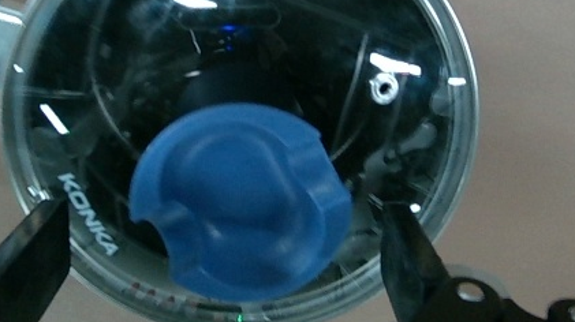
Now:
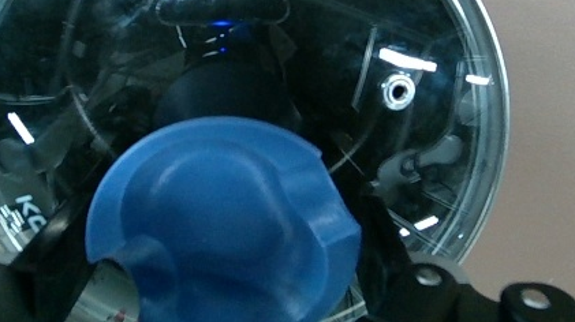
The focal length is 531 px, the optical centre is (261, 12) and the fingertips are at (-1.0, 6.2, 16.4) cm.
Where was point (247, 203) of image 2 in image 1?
[259, 175]
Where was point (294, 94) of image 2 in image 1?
[296, 91]
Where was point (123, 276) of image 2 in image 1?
[145, 246]
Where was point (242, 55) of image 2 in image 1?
[245, 54]
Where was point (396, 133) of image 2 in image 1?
[384, 127]
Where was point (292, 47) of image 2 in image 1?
[283, 47]
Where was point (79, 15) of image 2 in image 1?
[106, 20]
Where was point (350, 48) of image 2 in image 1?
[344, 51]
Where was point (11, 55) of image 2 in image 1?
[59, 55]
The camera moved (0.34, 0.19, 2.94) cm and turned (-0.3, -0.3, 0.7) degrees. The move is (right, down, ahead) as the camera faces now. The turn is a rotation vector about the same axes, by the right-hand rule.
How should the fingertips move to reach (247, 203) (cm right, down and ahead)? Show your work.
Same point in image 1: (259, 175)
Lens distortion: small
Without the rotation = (259, 175) rotated by (0.3, 0.3, -0.7) degrees = (264, 172)
Parallax in y = 172 - 203 = -31 px
Pixels from centre = 172 - 12 = 160 px
Depth = (focal length * move down - pixels from centre * move ahead) / parallax = (531 * 0.19 - 160 * 2.94) / (-31) = (100.89 - 470.4) / (-31) = -369.51 / (-31) = 11.9 cm
Right of the camera = (x - centre x) * depth / focal length = (247 - 261) * 11.9 / 531 = -0.3 cm
Down from the camera = (y - centre y) * depth / focal length = (203 - 12) * 11.9 / 531 = 4.3 cm
From the fingertips = (right, down, depth) - fingertips = (-0.3, 4.3, 11.9) - (-1.0, 6.2, 16.4) = (0.7, -1.9, -4.5) cm
Between the fingers? no
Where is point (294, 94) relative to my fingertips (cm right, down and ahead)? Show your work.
Same point in image 1: (296, 91)
Lens distortion: small
Without the rotation = (296, 91) rotated by (0.3, 0.3, -0.7) degrees = (300, 88)
Parallax in x = 300 - 294 = 6 px, too small to triangulate
Estimated depth: about 17.1 cm
Right of the camera = (x - centre x) * depth / focal length = (294 - 261) * 17.1 / 531 = 1.1 cm
Down from the camera = (y - centre y) * depth / focal length = (94 - 12) * 17.1 / 531 = 2.6 cm
From the fingertips = (right, down, depth) - fingertips = (1.1, 2.6, 17.1) - (-1.0, 6.2, 16.4) = (2.1, -3.6, 0.7) cm
Between the fingers? no
